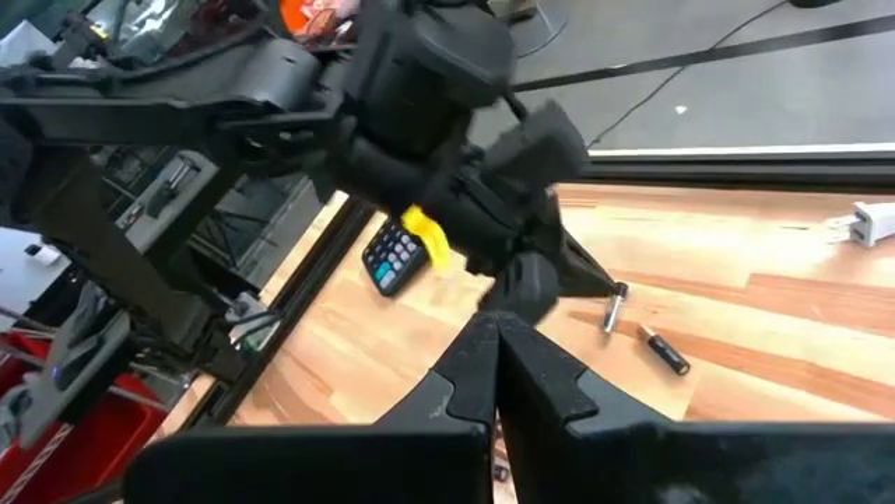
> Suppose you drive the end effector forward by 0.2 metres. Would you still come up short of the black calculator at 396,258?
yes
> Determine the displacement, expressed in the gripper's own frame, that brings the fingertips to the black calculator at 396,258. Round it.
left by 0.08 metres; down by 0.14 metres; forward by 0.42 metres
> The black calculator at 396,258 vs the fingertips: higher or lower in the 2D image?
higher
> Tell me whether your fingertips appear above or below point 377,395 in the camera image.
above
